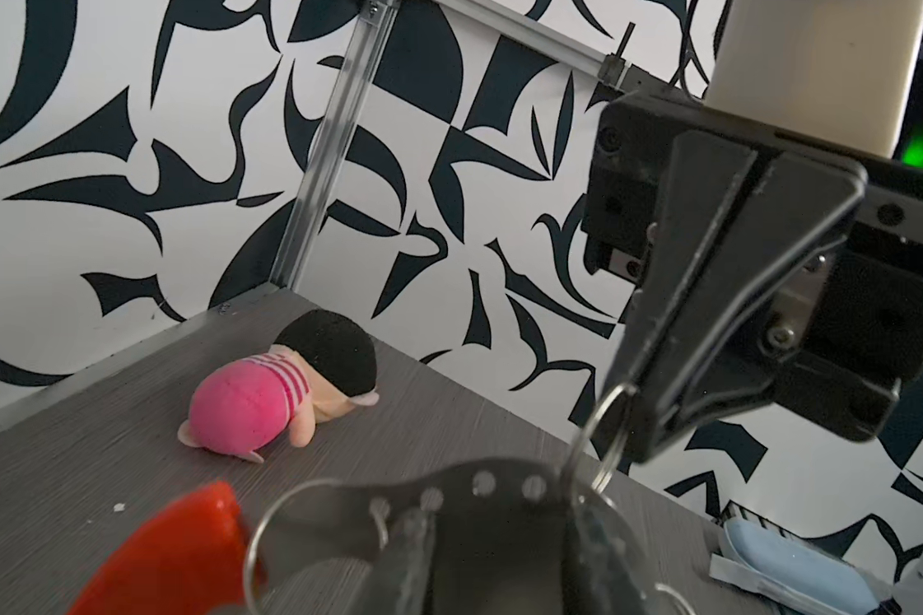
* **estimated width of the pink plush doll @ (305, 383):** 0.089m
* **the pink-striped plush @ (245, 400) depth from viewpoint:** 0.465m
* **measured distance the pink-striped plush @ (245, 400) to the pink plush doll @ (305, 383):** 0.066m
